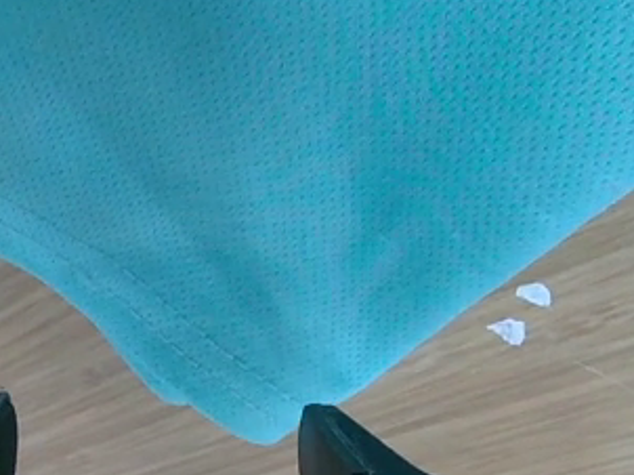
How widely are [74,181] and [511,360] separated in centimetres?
9.5

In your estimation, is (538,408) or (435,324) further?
(538,408)

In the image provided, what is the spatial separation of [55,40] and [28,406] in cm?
11.3

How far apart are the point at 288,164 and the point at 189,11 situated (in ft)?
0.10

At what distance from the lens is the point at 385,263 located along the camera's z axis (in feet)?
0.51

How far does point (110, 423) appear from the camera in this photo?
0.671 feet

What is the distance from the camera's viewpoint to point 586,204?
0.465 ft

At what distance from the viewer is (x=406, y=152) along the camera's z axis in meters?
0.14

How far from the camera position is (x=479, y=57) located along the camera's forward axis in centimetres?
13.3

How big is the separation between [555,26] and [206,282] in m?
0.07

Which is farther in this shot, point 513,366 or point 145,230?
point 513,366

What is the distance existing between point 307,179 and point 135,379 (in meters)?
0.08

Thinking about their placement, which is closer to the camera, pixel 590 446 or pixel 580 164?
pixel 580 164

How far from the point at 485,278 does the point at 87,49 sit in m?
0.08

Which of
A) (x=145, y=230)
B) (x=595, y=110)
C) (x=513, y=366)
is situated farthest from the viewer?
(x=513, y=366)

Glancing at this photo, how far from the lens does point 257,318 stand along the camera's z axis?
0.17m

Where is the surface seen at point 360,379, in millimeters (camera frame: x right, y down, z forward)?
(9, 29, 171)

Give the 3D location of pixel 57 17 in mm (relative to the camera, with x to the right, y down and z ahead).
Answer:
(-40, -34, 126)

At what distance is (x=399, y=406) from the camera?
187mm

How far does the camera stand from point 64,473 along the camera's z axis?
221 millimetres

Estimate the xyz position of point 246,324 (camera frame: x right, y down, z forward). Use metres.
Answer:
(-0.014, 0.018, 0.166)

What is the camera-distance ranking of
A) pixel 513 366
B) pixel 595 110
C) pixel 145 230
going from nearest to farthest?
1. pixel 595 110
2. pixel 145 230
3. pixel 513 366

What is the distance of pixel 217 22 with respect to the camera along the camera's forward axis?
0.426 feet
